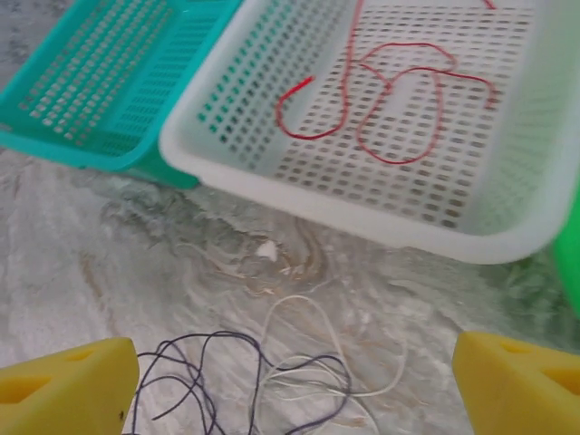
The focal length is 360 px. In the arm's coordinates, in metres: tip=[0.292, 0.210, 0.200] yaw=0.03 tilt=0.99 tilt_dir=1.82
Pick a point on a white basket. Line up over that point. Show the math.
White basket: at (488, 198)
Where the gripper would land: (379, 390)
Gap right in the picture: about 0.099 m
Gap up in the picture: about 0.122 m
Picture right, in the arm's axes = (cos(yaw), sin(yaw)) = (cos(0.03), sin(0.03)) = (1.000, 0.030)
Picture up, in the arm's axes = (-sin(yaw), cos(yaw)) = (-0.030, 1.000)
Move = gap right * picture right + gap up * picture up = 0.099 * (1.000, 0.030) + 0.122 * (-0.030, 1.000) = (0.095, 0.125) m
Target = tip + move = (0.292, 0.210) + (0.095, 0.125) = (0.387, 0.335) m
Length of the move = sqrt(0.095^2 + 0.125^2) = 0.157 m
Lined up before moving (within 0.02 m)? 0.157 >= 0.02, so no
